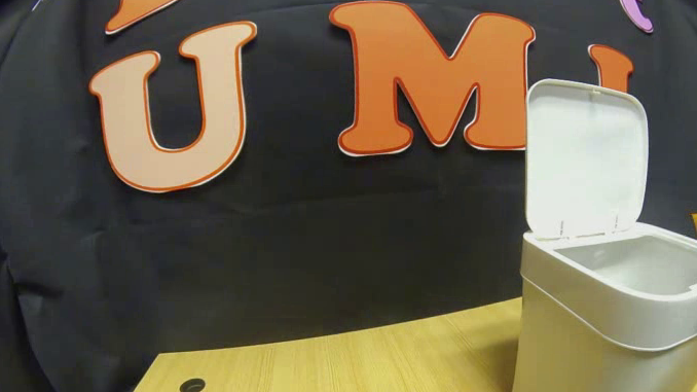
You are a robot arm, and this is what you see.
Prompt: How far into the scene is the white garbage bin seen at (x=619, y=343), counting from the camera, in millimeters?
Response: 145 millimeters

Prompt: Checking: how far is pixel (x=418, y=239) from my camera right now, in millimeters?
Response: 527 millimeters

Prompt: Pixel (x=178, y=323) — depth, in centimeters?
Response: 49.6 centimeters

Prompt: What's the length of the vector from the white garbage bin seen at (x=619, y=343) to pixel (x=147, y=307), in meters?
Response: 0.656 meters

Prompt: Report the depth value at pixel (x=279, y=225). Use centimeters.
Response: 49.0 centimeters

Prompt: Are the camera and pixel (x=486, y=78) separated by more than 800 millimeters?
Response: no

